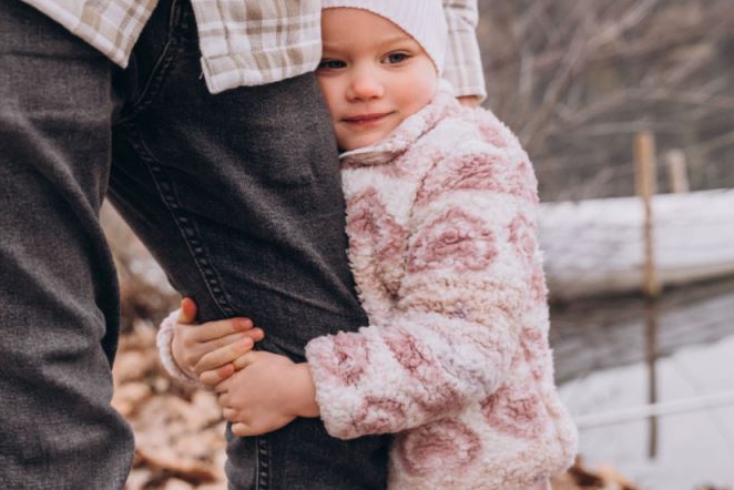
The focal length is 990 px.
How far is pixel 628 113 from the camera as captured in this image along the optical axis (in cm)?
883

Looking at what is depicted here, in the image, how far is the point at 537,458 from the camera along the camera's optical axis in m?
1.24

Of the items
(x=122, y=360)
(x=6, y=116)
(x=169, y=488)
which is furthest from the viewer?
(x=122, y=360)

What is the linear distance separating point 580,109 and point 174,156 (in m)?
4.44

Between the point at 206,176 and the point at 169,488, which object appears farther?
the point at 169,488

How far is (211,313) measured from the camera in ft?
3.81

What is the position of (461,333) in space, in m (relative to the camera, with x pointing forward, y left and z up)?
(1.12, -0.11, -0.10)

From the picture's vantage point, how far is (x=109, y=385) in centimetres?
103

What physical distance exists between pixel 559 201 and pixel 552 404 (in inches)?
163

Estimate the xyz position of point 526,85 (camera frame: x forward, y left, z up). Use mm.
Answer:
(4531, -731, 731)

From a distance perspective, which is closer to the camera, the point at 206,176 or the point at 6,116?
the point at 6,116

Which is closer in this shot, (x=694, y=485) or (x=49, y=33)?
(x=49, y=33)

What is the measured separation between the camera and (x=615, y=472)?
3.86 m

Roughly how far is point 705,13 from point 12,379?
529 cm

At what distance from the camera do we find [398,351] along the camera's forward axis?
1.12 metres

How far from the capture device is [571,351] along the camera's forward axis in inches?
284

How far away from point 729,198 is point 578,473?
6439 mm

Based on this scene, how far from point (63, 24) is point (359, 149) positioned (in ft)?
1.44

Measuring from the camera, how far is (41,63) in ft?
2.93

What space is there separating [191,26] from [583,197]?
178 inches

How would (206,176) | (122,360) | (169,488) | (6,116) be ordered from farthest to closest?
(122,360) → (169,488) → (206,176) → (6,116)

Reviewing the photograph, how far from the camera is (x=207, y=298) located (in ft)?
3.77

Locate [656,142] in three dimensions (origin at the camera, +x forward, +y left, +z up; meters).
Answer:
(12.85, -3.76, 1.33)
